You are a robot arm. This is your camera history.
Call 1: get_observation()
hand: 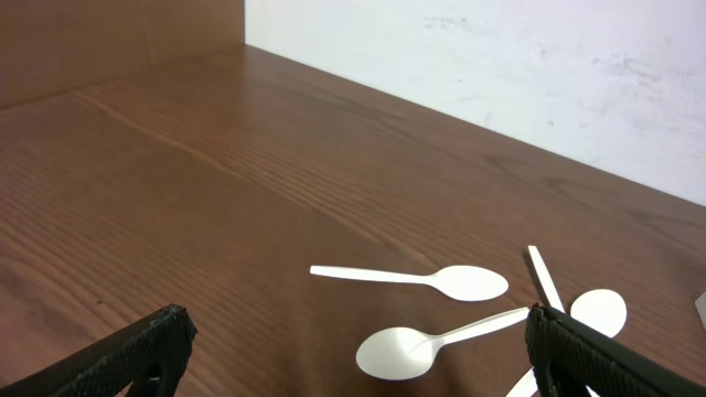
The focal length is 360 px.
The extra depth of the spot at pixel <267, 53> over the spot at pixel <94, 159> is 33 centimeters.
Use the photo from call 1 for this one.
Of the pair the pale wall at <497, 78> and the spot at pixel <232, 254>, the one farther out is the pale wall at <497, 78>.
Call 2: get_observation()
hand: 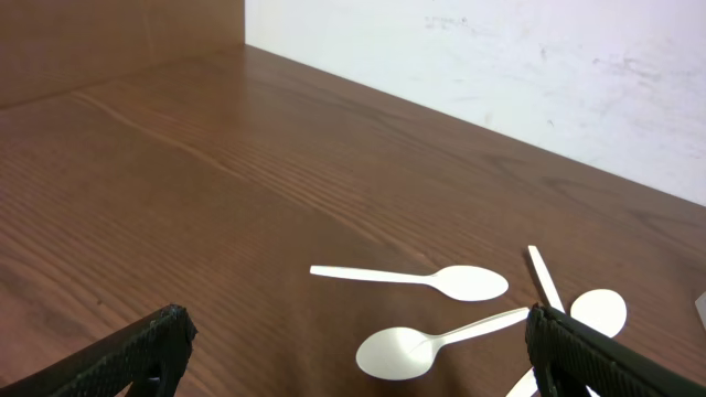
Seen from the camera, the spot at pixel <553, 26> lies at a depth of 48 centimeters.
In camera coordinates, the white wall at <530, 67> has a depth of 52 centimeters.
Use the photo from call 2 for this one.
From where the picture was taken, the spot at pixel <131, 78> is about 53 centimeters away.
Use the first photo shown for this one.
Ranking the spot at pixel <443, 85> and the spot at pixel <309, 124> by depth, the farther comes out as the spot at pixel <443, 85>.
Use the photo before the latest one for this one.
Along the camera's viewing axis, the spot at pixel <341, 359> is 25 centimeters out.
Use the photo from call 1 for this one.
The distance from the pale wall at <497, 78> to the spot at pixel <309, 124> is 29 centimeters.
